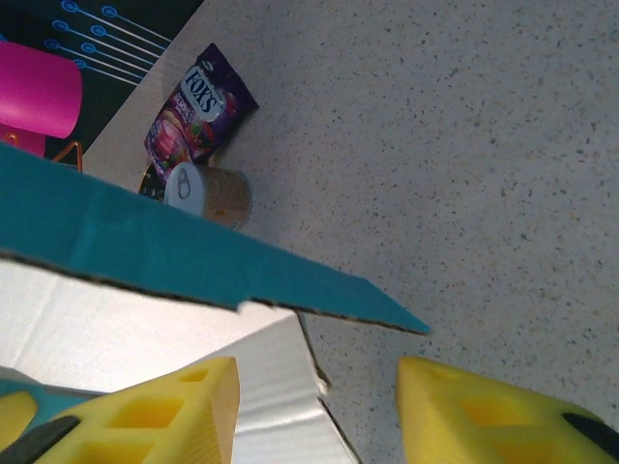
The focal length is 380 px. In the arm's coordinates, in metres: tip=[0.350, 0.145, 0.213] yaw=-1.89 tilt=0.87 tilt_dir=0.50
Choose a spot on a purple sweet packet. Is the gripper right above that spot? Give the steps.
Purple sweet packet: pixel (198, 106)
Spot straight below the gripper: (518, 308)
Gap right in the image ≈ -0.305 m
Gap up in the image ≈ 0.210 m
Image right, in the arm's axes = (cos(yaw), sin(yaw)) = (cos(-1.89), sin(-1.89)) = (-0.314, -0.949)
Image up, in the arm's axes = (-sin(yaw), cos(yaw)) = (0.949, -0.314)
Move = gap right * image right + gap up * image up = -0.305 * (-0.314, -0.949) + 0.210 * (0.949, -0.314) = (0.295, 0.224) m
New position = tip + move = (0.350, 0.145) + (0.295, 0.224) = (0.645, 0.369) m
Distance to move = sqrt(0.295^2 + 0.224^2) = 0.370 m
Lined up (within 0.02 m)? 0.370 >= 0.02, so no
